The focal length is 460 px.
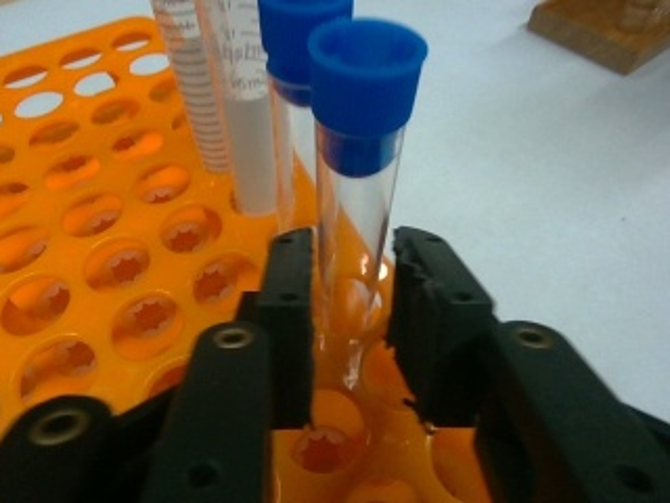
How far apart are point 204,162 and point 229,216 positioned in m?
0.023

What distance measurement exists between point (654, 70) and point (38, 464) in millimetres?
329

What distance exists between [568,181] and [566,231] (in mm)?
31

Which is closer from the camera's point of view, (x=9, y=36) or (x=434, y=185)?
(x=434, y=185)

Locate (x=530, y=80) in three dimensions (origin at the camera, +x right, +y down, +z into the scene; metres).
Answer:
(0.109, -0.095, 0.259)

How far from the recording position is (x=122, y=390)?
10.1 cm

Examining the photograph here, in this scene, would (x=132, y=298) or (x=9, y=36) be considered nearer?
(x=132, y=298)

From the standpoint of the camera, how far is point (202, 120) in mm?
130

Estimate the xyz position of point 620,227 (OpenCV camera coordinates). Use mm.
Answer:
(120, -10, 196)

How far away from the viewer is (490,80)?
25.8 cm

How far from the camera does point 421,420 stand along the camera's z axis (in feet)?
0.268

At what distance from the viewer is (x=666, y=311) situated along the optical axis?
172 mm

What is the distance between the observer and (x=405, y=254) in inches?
3.47

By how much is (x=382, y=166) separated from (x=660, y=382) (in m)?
0.147

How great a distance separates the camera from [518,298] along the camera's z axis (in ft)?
0.572

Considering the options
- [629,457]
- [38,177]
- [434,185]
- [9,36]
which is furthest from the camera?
[9,36]

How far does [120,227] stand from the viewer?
5.11 inches
